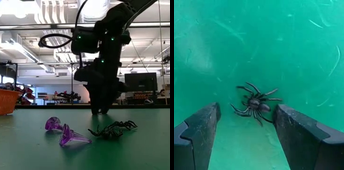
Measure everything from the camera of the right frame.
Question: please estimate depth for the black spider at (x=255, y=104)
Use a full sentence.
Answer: Measured from the camera, the black spider at (x=255, y=104) is 10.0cm away.

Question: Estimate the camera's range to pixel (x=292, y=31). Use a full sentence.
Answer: The camera is separated from pixel (x=292, y=31) by 9.5cm.

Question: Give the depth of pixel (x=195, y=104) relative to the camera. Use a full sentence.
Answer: The camera sees pixel (x=195, y=104) at a depth of 10.0cm.

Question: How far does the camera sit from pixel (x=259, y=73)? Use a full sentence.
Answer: The depth of pixel (x=259, y=73) is 9.9cm.

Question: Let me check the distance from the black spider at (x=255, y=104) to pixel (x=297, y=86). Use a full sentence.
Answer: The distance from the black spider at (x=255, y=104) to pixel (x=297, y=86) is 3.0cm.

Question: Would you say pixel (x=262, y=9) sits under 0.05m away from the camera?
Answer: No.

